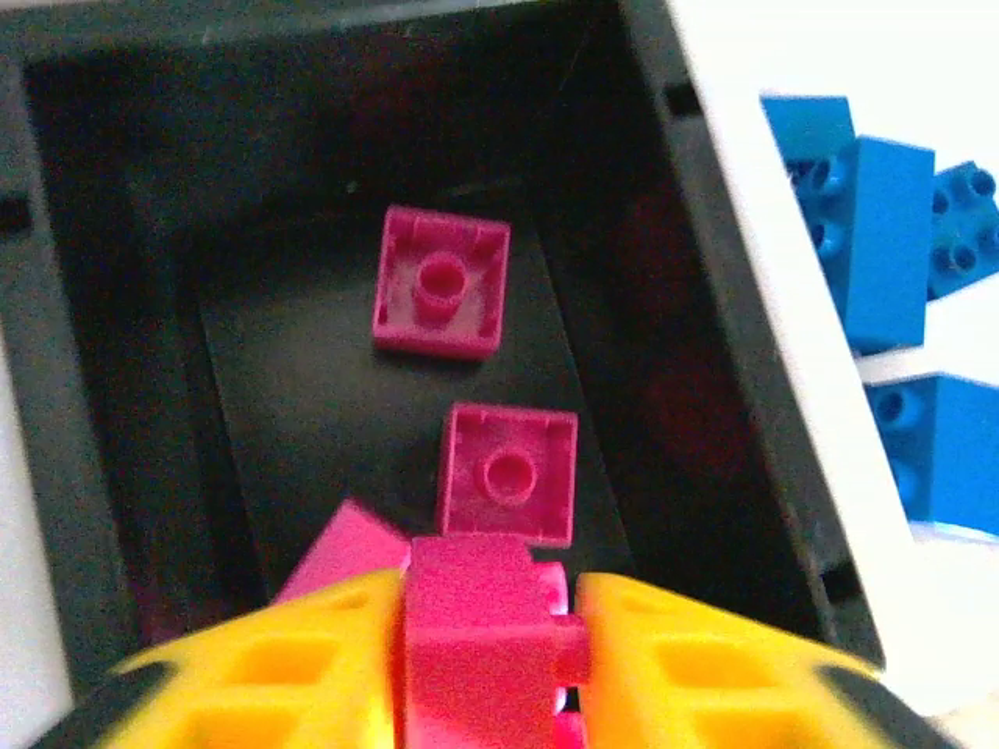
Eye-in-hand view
Question: Which way does the blue brick at pixel 938,422 slide in the picture if it's pulled toward the pink brick at pixel 442,269, right or left?
Answer: Left.

Question: Which way should the blue brick at pixel 938,422 slide to get farther from the centre of the photo, right or left?
Answer: Right.

